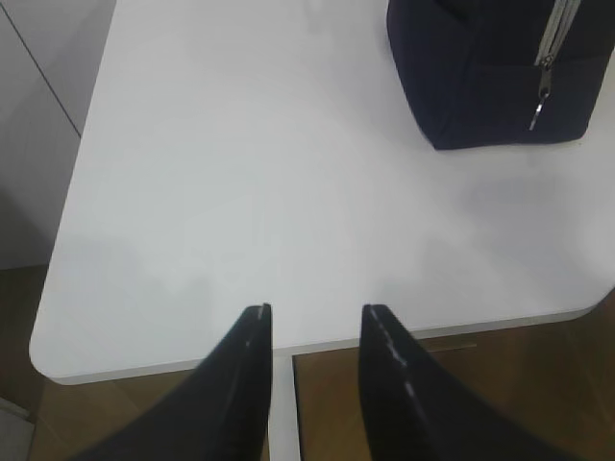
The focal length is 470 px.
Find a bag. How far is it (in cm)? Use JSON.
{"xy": [501, 67], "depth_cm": 35.2}
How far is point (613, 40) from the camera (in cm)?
34.2
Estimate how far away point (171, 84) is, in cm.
51.6
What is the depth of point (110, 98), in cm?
50.7
